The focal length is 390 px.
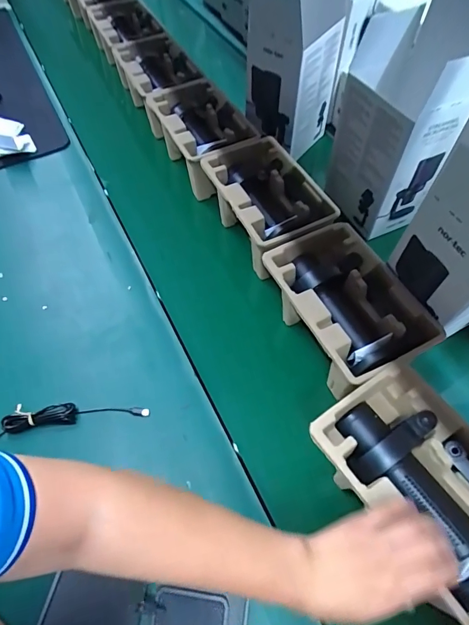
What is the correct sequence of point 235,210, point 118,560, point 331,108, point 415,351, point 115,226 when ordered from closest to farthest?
1. point 118,560
2. point 415,351
3. point 235,210
4. point 115,226
5. point 331,108

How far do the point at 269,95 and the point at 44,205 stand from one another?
0.49 metres

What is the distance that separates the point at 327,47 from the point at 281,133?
0.516ft

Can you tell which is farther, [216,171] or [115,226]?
[115,226]

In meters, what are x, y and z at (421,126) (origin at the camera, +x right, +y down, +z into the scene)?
(0.252, -0.251, 0.526)

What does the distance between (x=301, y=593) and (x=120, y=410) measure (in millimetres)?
325

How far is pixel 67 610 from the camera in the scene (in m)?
0.41

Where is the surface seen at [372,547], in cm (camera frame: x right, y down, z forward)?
(11.6, 19.8, 32.8)

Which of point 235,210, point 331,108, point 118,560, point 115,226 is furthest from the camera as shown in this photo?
point 331,108

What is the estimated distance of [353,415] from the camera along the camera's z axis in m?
0.46

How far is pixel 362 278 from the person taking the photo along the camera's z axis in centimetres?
53.3

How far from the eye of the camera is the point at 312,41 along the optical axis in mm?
638

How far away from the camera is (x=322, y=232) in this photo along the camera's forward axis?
57.7 cm

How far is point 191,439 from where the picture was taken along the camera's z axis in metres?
0.52

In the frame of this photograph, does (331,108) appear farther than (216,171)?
Yes

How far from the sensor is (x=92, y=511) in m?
0.26

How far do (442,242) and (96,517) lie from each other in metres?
0.43

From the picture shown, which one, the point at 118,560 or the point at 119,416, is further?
the point at 119,416

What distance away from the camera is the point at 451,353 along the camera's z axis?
2.090ft

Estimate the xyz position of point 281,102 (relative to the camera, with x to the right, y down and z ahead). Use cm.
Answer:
(8.5, -38.1, 70.6)

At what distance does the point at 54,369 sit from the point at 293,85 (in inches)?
23.89

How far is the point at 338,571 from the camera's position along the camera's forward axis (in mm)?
318

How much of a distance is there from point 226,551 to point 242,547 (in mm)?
13
